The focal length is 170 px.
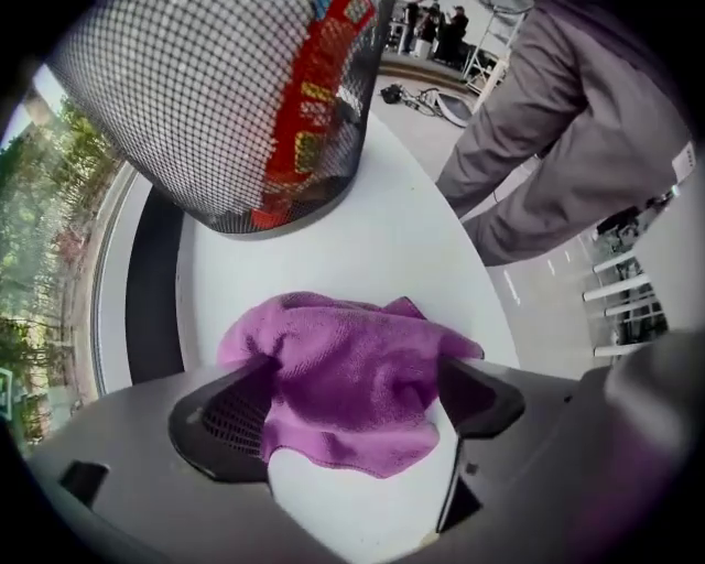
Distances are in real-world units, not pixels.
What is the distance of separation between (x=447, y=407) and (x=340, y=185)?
8.04 inches

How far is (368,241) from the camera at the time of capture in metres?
0.16

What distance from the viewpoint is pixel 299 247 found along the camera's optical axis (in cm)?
15.7

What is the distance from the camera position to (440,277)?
15.4 cm

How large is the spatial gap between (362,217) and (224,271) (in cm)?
15.7

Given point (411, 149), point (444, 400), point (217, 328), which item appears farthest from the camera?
point (411, 149)

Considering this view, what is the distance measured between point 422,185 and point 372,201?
6.5 centimetres

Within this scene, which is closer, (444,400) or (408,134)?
(444,400)

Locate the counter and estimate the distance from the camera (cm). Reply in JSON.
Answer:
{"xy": [386, 241], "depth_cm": 16.0}

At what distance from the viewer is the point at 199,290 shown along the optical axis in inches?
5.73

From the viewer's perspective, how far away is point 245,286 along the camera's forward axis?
0.489 ft

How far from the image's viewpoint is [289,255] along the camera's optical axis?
0.512 ft

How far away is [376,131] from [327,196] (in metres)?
0.15

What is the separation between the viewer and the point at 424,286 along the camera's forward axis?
0.502 ft

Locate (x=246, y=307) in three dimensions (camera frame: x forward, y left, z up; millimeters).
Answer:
(145, 106, -26)

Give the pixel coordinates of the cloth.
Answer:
[343,387]

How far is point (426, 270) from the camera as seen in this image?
15.5 cm

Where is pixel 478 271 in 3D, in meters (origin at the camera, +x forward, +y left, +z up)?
(0.156, -0.134, 0.010)

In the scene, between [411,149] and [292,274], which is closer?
[292,274]
